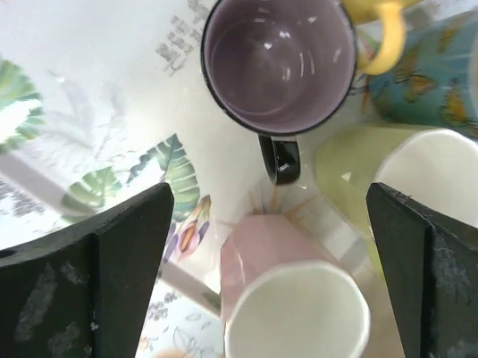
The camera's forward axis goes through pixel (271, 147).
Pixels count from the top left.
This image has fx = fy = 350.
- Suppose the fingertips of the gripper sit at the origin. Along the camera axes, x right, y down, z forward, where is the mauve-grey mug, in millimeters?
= (8, -95, 116)
